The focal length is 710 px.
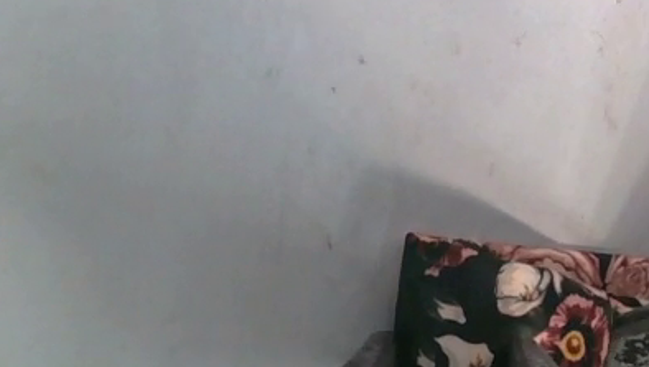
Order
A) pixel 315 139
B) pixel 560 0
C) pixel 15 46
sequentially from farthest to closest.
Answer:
1. pixel 560 0
2. pixel 315 139
3. pixel 15 46

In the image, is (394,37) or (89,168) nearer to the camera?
(89,168)

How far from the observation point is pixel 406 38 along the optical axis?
0.15m

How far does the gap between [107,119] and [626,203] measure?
127 mm

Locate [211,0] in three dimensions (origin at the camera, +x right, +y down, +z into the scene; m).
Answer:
(-0.018, -0.031, 0.130)

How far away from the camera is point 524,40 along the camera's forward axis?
160 mm

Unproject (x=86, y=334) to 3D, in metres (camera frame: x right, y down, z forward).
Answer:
(-0.039, 0.026, 0.126)

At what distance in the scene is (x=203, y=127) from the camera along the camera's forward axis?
13.2cm

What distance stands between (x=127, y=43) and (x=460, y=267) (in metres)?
0.07

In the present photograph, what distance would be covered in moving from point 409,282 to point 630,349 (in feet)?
0.20

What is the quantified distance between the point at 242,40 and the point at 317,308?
0.05m

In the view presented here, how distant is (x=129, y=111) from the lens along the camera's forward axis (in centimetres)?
12.7

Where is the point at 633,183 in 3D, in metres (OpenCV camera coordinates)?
(0.082, -0.001, 0.179)

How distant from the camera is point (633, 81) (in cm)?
17.6

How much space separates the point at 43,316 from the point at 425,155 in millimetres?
77

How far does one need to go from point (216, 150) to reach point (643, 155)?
11.3 centimetres

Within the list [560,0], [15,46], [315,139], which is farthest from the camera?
[560,0]

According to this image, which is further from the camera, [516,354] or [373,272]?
[373,272]

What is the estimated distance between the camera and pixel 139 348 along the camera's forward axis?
13.0 centimetres

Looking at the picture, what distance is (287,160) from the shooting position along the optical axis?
0.455 feet

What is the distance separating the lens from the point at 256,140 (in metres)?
0.14

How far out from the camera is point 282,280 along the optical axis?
140 mm
